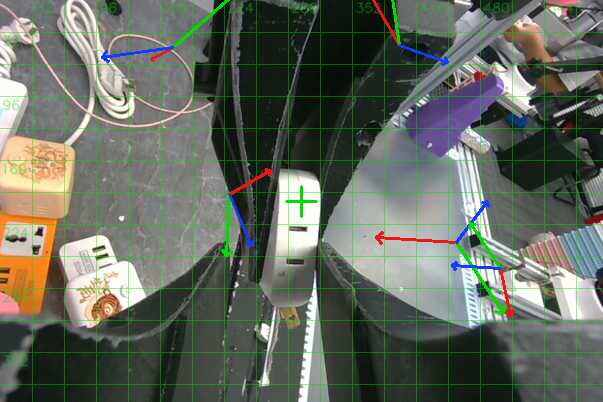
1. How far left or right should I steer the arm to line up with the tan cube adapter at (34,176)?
215 millimetres to the left.
